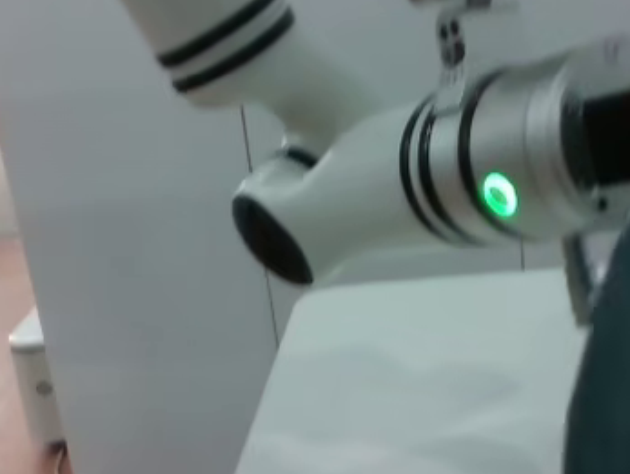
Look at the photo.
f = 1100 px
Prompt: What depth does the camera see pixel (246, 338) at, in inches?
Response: 64.4 in

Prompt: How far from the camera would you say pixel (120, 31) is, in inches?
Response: 59.1 in

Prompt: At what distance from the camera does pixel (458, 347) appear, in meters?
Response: 0.634 m

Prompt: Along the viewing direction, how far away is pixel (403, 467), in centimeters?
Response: 50.8 cm

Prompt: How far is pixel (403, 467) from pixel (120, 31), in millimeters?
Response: 1106 mm

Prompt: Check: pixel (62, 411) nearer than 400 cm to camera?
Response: Yes

